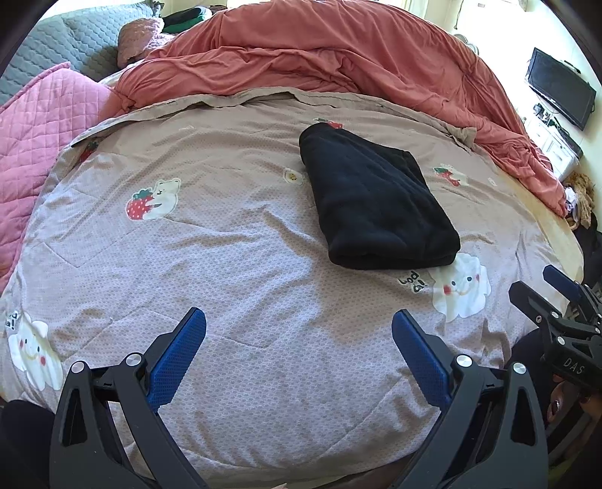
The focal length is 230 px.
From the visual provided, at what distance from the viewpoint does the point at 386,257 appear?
0.235 meters

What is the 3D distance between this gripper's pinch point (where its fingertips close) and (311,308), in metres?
0.094

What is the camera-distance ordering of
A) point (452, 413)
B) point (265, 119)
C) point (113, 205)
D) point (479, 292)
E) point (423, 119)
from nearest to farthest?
point (452, 413) → point (479, 292) → point (113, 205) → point (265, 119) → point (423, 119)

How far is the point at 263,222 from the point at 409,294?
7.65 inches

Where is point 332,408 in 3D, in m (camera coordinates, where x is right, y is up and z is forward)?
(0.029, -0.141, 0.165)

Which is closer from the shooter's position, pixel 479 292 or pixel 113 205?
pixel 479 292

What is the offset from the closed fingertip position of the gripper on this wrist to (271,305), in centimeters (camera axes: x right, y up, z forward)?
(-2.6, -2.1, 8.7)

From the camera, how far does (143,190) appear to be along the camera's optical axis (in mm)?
300

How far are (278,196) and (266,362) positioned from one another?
21.2 cm

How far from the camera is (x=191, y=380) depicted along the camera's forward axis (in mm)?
162

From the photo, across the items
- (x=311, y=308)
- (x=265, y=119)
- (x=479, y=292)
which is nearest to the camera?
(x=311, y=308)

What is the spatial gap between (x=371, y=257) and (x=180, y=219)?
0.788ft

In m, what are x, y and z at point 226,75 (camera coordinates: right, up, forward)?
(-0.188, 0.447, 0.456)

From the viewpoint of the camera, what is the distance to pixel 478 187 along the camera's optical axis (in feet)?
1.364

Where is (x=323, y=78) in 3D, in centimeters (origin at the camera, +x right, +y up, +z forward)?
(7.4, 51.0, 56.3)

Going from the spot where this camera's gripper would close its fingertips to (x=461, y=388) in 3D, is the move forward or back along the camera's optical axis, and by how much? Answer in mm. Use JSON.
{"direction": "back", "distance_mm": 81}

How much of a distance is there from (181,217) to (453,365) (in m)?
0.312

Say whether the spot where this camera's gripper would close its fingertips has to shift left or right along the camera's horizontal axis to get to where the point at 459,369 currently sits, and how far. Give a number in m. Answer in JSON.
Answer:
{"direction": "right", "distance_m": 0.057}

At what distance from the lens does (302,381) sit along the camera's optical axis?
178mm

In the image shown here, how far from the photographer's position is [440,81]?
1.887ft

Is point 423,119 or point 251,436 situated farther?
point 423,119

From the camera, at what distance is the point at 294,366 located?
18.5cm

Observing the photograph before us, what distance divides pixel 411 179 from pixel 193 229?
306 millimetres

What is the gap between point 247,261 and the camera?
244 mm

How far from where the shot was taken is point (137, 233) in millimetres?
251

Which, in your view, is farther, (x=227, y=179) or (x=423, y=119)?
(x=423, y=119)

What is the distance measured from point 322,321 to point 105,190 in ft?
1.312
